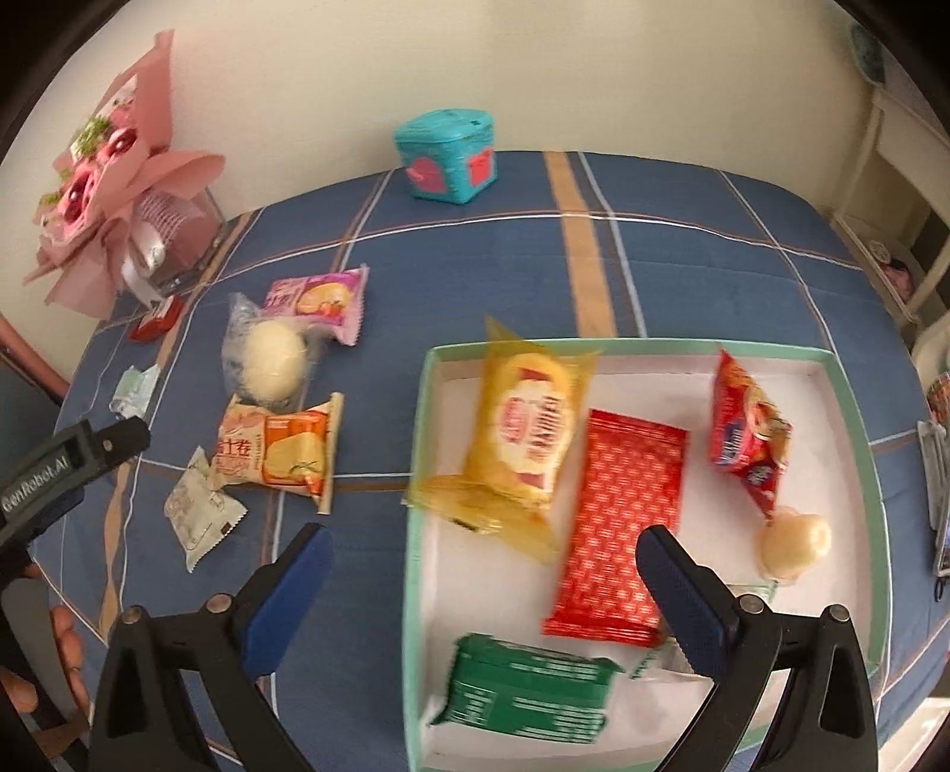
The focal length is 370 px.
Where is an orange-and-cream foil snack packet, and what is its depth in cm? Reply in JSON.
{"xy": [529, 416], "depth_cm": 15.6}
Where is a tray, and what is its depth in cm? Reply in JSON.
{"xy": [466, 582], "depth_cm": 17.3}
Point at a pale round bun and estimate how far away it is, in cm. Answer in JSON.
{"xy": [275, 352], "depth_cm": 20.5}
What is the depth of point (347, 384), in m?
0.234
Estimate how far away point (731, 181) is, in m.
0.317
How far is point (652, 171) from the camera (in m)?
0.323
